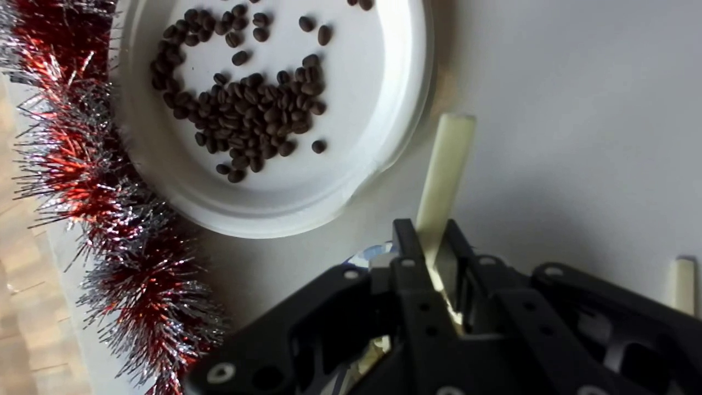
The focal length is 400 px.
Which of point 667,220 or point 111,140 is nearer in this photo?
point 667,220

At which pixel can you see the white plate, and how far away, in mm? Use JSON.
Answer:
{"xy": [378, 110], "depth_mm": 247}

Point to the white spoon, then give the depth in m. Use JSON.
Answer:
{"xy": [447, 164], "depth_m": 0.140}

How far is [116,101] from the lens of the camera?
278 millimetres

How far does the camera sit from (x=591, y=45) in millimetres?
218

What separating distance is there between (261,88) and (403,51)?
0.317ft

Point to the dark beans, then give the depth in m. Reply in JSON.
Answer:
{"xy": [258, 114], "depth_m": 0.266}

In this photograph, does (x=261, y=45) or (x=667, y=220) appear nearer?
(x=667, y=220)

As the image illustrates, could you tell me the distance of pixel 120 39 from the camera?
0.910 feet

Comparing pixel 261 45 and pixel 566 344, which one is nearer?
pixel 566 344

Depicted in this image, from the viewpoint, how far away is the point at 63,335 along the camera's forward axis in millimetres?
1534

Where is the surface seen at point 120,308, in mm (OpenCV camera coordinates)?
(-150, 70, 259)

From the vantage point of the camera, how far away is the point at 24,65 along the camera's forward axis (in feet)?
0.885

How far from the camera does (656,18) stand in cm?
20.8

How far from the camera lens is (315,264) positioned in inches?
10.60

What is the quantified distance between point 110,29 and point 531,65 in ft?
0.909

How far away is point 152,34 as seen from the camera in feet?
0.933

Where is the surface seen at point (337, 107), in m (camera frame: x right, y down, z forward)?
(-0.010, -0.060, 0.257)

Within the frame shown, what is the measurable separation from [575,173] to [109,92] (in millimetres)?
300

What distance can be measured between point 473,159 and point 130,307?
235mm
